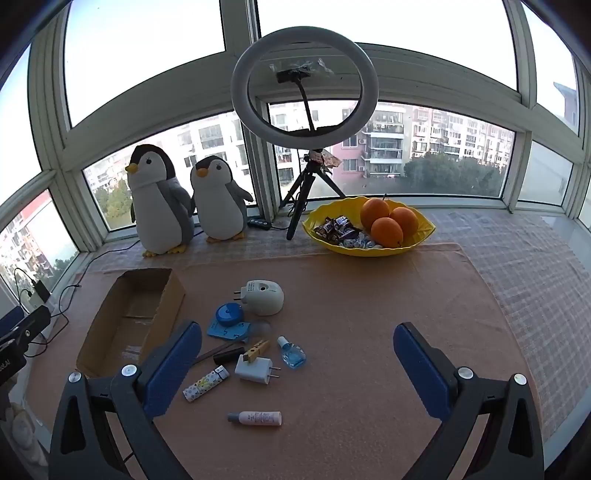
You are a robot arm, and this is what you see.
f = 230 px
> Quick one: depth of point (362, 353), in cm? Leave out the unit.
31.1
> What's the distance from my viewpoint to point (307, 257), in cm? Leave out the unit.
49.1
> Let me know the depth of point (450, 153). Use cm. Leave out the unit.
53.3
> How far into the scene is point (124, 357), counting from the camera, in cm? Leave out the unit.
31.1
> Of point (385, 400) and point (383, 174), which is a longer way from the camera?
point (383, 174)
> Find the distance between point (179, 184) and the camera. Use cm. Leave out the unit.
52.8
